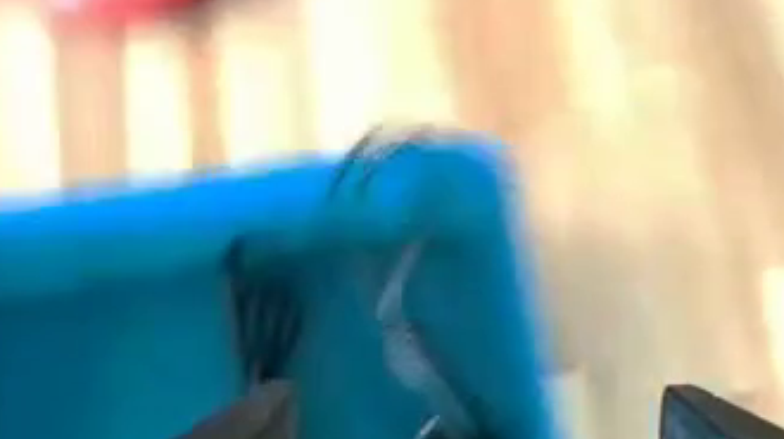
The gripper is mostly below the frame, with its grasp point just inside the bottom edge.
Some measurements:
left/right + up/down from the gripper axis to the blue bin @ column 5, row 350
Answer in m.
left 0.185 m and down 0.072 m
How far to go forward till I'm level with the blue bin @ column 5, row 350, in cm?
19.3 cm
